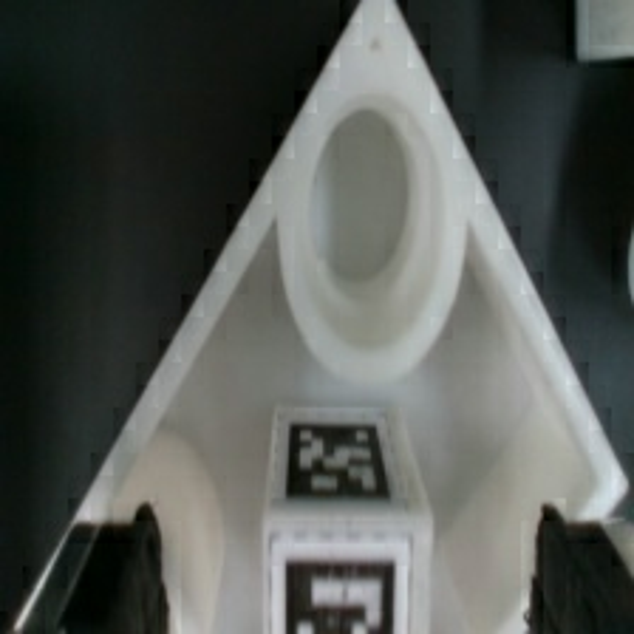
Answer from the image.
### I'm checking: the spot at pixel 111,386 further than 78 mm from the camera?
yes

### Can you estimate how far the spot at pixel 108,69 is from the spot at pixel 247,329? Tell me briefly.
Estimated: 44 mm.

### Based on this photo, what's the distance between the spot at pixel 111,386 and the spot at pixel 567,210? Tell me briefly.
Approximately 111 mm.

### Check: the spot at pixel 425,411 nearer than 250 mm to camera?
yes

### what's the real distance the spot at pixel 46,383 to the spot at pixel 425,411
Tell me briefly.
Straight line: 93 mm.

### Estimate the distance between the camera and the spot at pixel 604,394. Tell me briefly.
It's roughly 111 mm from the lens.

